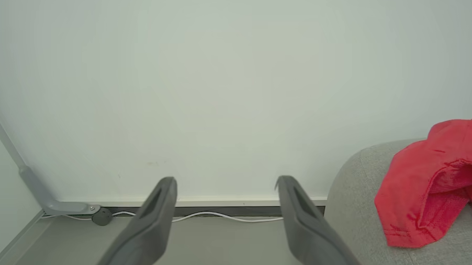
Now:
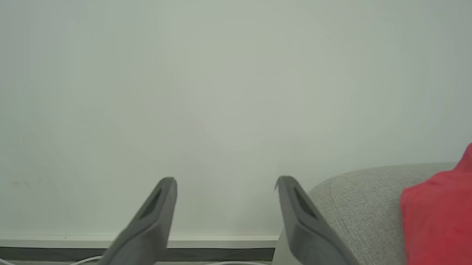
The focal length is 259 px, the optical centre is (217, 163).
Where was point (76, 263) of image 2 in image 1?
[184, 217]
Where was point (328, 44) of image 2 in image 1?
[359, 59]
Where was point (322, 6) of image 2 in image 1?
[354, 35]
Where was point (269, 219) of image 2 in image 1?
[322, 184]
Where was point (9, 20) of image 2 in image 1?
[155, 64]
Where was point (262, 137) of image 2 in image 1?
[315, 124]
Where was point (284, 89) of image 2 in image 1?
[329, 91]
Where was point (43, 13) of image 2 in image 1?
[175, 58]
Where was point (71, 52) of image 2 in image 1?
[191, 79]
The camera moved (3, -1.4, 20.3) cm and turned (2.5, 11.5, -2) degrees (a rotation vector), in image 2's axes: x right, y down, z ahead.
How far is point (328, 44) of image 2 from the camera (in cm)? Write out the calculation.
Match in image 1: (359, 59)
Lens distortion: small
Corrected for the turn = (359, 59) rotated by (-2.5, -11.5, 2) degrees = (299, 83)
Shift in y = 83 - 44 = 39 px
Pixels from centre = 83 - 163 = -80 px
Depth = (focal length * move down - pixels from centre * move ahead) / shift = (259 * (-1.4) - (-80) * 20.3) / 39 = (-362.6 - (-1624)) / 39 = 1261.4 / 39 = 32.3 cm
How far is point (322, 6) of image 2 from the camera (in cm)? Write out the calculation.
Match in image 1: (354, 35)
Lens distortion: small
Corrected for the turn = (354, 35) rotated by (-2.5, -11.5, 2) degrees = (295, 62)
Shift in y = 62 - 6 = 56 px
Pixels from centre = 62 - 163 = -101 px
Depth = (focal length * move down - pixels from centre * move ahead) / shift = (259 * (-1.4) - (-101) * 20.3) / 56 = (-362.6 - (-2050.3)) / 56 = 1687.7 / 56 = 30.1 cm
